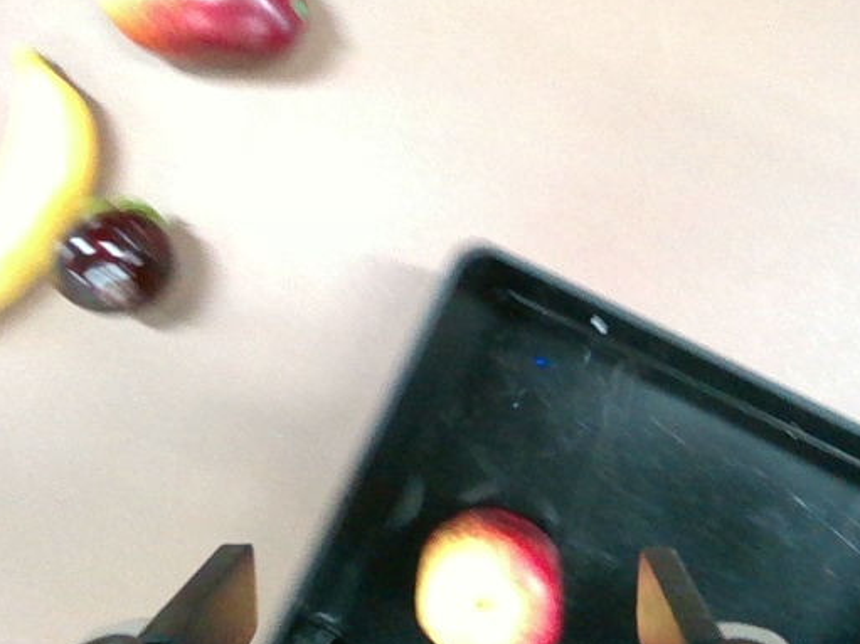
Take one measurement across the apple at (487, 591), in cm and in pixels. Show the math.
Real size ≈ 6.9 cm
Endpoints: (416, 591), (562, 591)
Apparent size = 562 - 416 = 146 px
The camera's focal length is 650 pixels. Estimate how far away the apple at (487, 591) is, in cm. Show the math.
Depth = focal length × real size / apparent size = 650 × 6.9 / 146 = 30.7 cm
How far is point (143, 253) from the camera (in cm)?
34.4
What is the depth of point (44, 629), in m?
0.396
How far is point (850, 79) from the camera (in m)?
0.347
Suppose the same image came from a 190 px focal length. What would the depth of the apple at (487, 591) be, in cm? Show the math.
Depth = focal length × real size / apparent size = 190 × 6.9 / 146 = 9.0 cm
